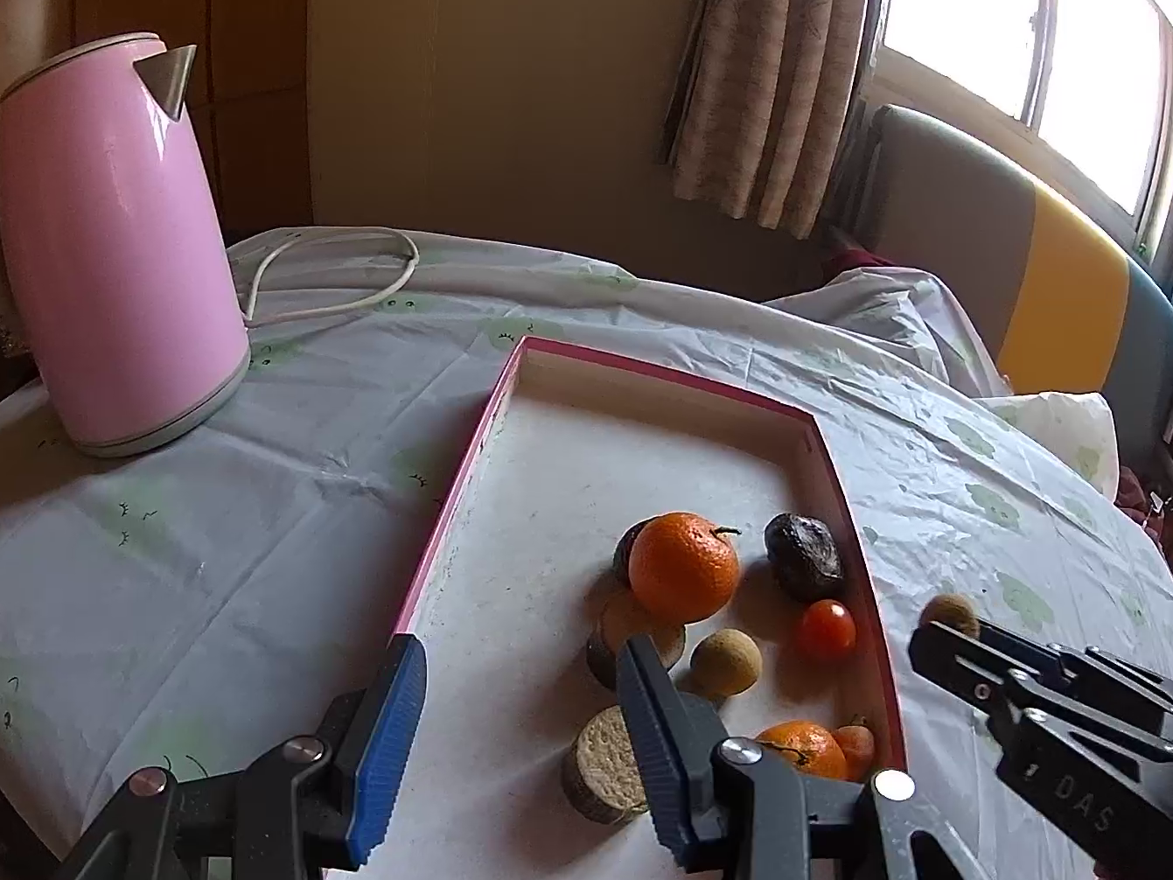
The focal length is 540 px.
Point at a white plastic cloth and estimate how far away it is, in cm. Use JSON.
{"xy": [179, 605], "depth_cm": 19.4}
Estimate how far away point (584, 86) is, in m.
0.955
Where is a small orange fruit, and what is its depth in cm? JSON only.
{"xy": [685, 570], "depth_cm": 16.5}
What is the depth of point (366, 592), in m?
0.210
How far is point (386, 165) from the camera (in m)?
1.264
